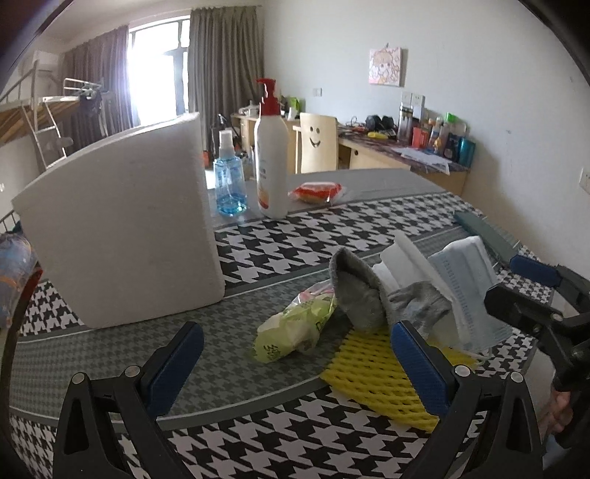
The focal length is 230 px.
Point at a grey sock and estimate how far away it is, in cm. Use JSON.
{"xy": [359, 291], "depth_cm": 16.0}
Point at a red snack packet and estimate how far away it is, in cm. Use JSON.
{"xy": [316, 192], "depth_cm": 35.8}
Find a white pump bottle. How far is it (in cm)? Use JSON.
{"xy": [271, 162], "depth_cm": 27.6}
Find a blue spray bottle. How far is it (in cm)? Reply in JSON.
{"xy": [228, 184], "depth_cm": 31.0}
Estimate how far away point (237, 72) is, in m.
2.544
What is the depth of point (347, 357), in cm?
15.4
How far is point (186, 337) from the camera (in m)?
0.086
